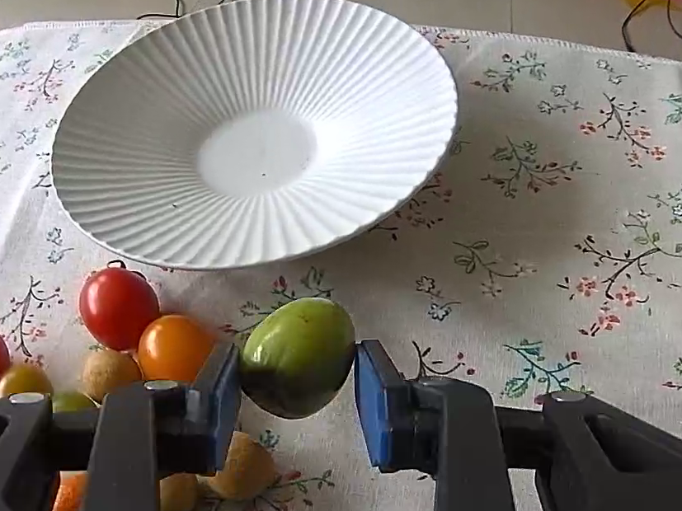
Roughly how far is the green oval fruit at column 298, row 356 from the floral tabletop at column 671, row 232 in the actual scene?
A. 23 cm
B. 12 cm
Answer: A
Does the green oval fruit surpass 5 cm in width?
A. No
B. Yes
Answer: A
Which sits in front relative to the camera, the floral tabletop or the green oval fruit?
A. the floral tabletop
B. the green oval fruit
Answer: B
